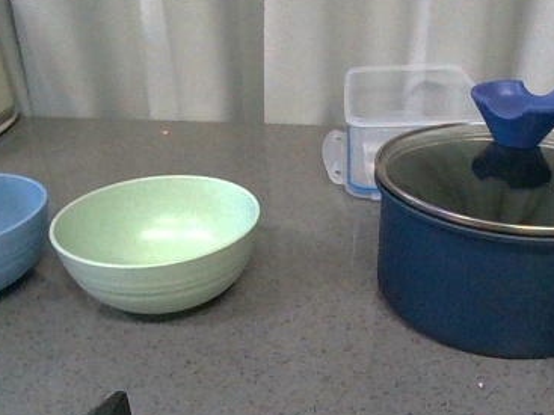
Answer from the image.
Estimate how far from the lens the blue knob at pixel (524, 109) is. Use a full sentence.
The camera sees the blue knob at pixel (524, 109) at a depth of 33.8 centimetres.
Estimate how far from the lens the dark blue pot at pixel (513, 267) is. Use a full sentence.
The camera sees the dark blue pot at pixel (513, 267) at a depth of 30.6 centimetres.
Estimate how far from the lens the surface at (492, 73) is. Use a full sentence.
The camera sees the surface at (492, 73) at a depth of 71.4 centimetres.
Estimate how far from the lens the surface at (350, 375) is. Use a full sentence.
The camera sees the surface at (350, 375) at a depth of 32.9 centimetres.
Estimate how far from the lens the surface at (468, 326) is. Use a full sentence.
The camera sees the surface at (468, 326) at a depth of 33.3 centimetres.
Estimate how far from the lens the surface at (310, 193) is. Use a full sentence.
The camera sees the surface at (310, 193) at a depth of 56.6 centimetres.
What distance separates the surface at (314, 239) from the camera? Use a full sentence.
In this image, the depth of the surface at (314, 239) is roughly 48.2 centimetres.
Depth comparison between the surface at (500, 301) and the surface at (180, 119): which is farther? Use a full sentence.
Between the surface at (180, 119) and the surface at (500, 301), the one that lies farther from the camera is the surface at (180, 119).
